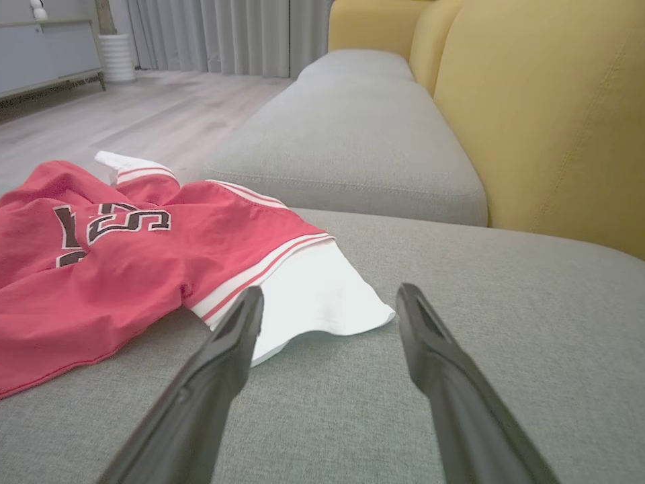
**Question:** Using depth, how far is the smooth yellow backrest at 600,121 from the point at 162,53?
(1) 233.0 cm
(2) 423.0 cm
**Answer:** (2) 423.0 cm

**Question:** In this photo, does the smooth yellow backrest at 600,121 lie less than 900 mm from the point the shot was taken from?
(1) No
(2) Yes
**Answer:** (2) Yes

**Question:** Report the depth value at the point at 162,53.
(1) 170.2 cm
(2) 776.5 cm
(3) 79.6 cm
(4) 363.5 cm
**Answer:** (4) 363.5 cm

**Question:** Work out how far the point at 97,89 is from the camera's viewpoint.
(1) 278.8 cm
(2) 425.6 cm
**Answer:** (1) 278.8 cm

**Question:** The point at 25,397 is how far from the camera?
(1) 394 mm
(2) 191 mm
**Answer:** (2) 191 mm

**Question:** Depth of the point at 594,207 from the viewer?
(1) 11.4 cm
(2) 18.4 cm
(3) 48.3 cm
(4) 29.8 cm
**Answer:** (3) 48.3 cm

